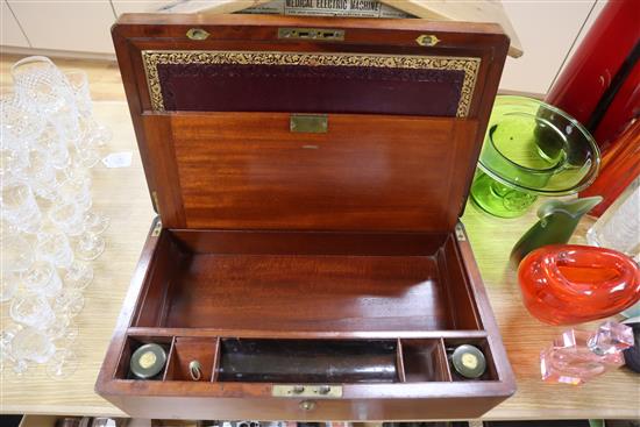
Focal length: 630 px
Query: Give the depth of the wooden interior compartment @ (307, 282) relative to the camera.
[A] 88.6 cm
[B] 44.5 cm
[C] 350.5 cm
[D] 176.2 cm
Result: [A] 88.6 cm
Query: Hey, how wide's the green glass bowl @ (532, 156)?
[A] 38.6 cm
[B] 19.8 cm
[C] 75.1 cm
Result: [B] 19.8 cm
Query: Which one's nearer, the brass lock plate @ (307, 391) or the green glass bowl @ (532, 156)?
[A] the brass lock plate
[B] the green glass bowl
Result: [A] the brass lock plate
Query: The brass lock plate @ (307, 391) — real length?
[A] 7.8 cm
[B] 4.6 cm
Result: [A] 7.8 cm
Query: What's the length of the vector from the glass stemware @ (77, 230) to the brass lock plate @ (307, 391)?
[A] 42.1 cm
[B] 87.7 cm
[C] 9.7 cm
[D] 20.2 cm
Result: [A] 42.1 cm
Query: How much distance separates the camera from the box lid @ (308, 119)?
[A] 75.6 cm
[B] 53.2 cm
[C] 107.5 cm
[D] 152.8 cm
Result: [A] 75.6 cm
